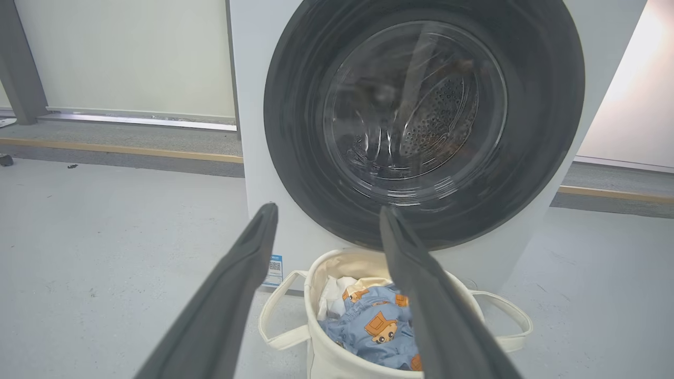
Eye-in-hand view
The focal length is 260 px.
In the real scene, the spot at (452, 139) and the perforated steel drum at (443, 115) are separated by 50 mm, point to point.
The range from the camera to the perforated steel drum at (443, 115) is 464 mm.
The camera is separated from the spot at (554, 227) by 1058 mm.
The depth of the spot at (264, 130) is 449 mm.
